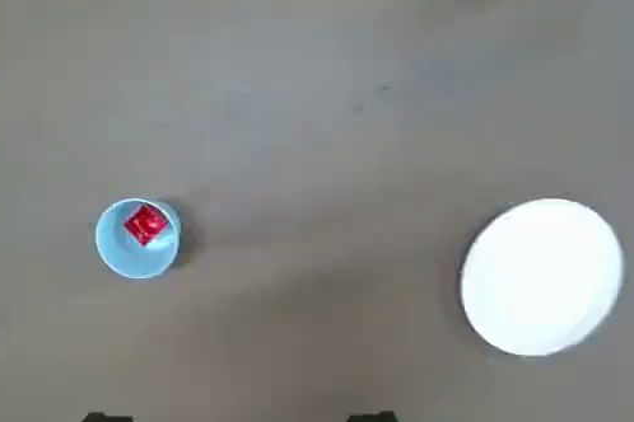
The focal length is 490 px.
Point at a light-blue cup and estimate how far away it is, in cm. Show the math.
Position in the image: (136, 262)
Edge pixels: (138, 198), (138, 279)
Size in the image = 279 − 198 = 81 px
Real size ≈ 7.8 cm
Depth = focal length × real size / size in the image = 490 × 7.8 / 81 = 47.2 cm
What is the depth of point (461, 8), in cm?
49.9
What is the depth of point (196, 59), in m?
0.502
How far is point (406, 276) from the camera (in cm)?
56.4
